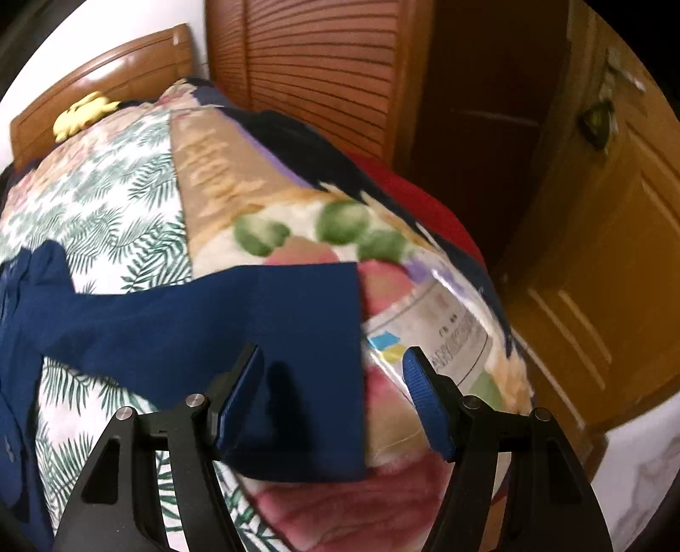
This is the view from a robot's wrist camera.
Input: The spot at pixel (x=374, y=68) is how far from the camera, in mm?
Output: 276 millimeters
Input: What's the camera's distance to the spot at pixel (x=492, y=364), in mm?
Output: 160 millimeters
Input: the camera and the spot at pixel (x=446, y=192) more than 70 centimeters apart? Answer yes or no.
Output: No
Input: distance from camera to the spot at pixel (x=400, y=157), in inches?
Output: 12.1 inches
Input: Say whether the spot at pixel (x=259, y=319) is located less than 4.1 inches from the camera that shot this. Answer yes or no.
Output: No
